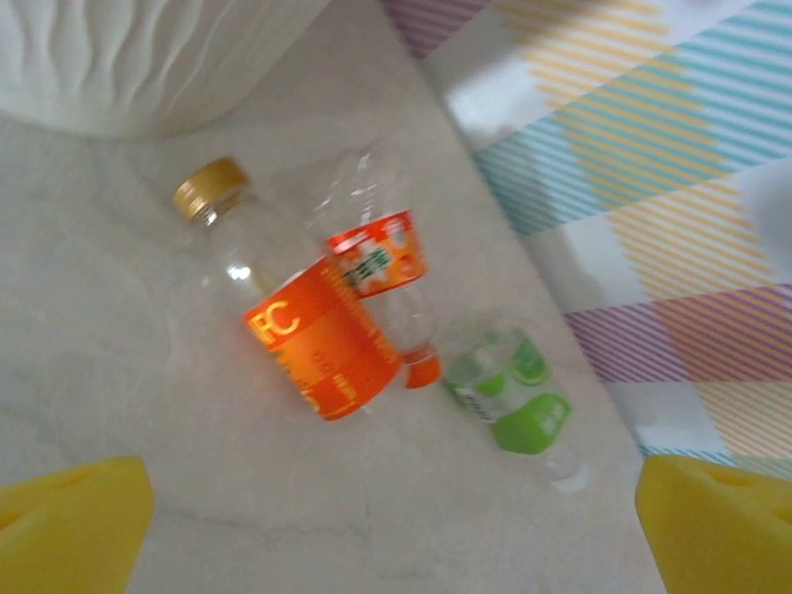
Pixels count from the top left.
Q1. Camera's view: is leftward or rightward the way to push the crumpled red-labelled bottle at <378, 260> so it ends up touching the green-labelled bottle at <514, 394>?
A1. Rightward

Q2. If the camera pans left, does the bin at <136, 62> leave the frame earlier or later than whatever is at the centre right now?
A2. Later

Q3. When a scanner sweeps this picture from top to bottom, does it reach the crumpled red-labelled bottle at <378, 260> later than the orange-labelled bottle at <319, 353>?
A3. No

Q4. After a quarter turn clockwise of the image, which of the orange-labelled bottle at <319, 353> or the crumpled red-labelled bottle at <378, 260> lies closer to the right edge?
A4. The crumpled red-labelled bottle

Q5. Would a gripper moving from the crumpled red-labelled bottle at <378, 260> to the green-labelled bottle at <514, 394> need to go rightward in the frame?
A5. Yes

